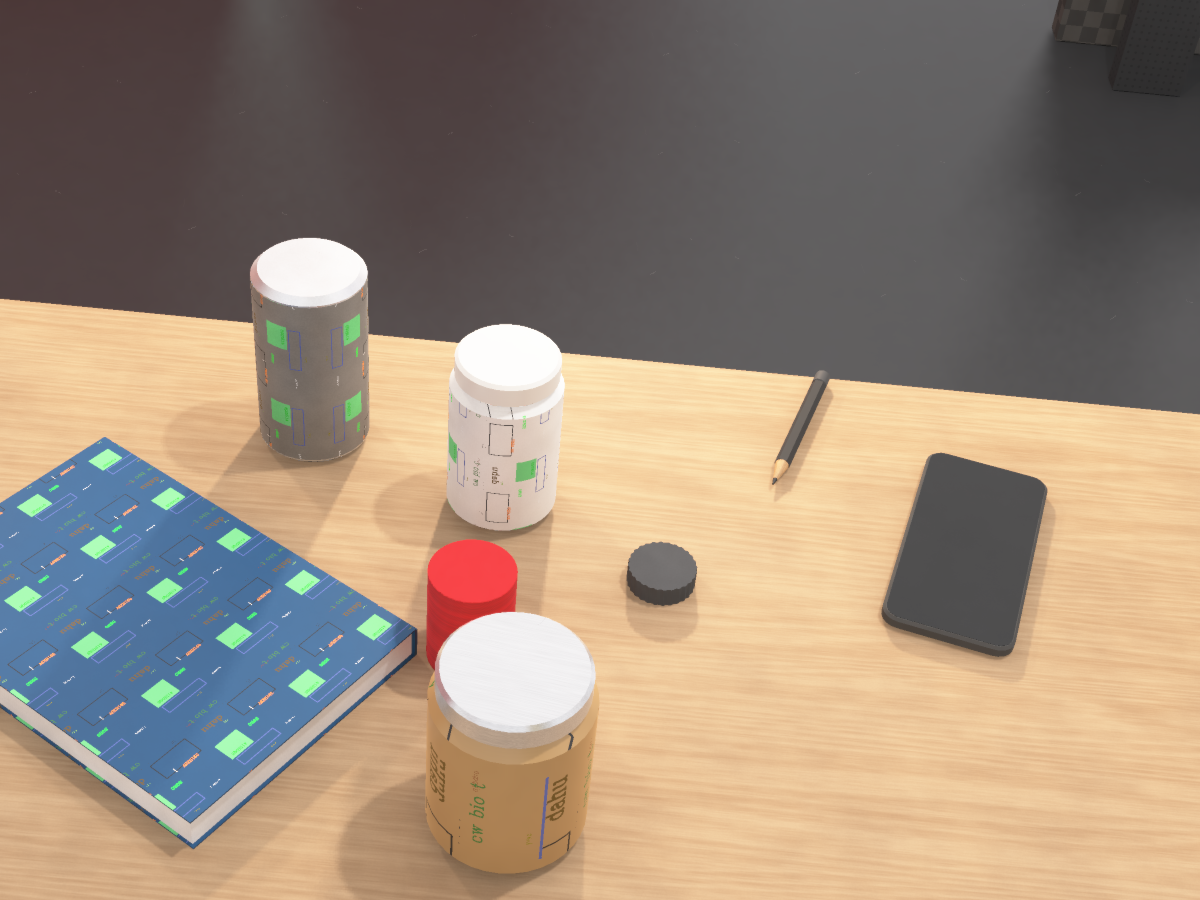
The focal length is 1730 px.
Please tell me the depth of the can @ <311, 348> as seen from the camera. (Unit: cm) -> 97.8 cm.
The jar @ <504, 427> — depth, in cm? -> 94.6 cm.
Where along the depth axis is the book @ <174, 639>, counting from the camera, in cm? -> 89.5 cm.
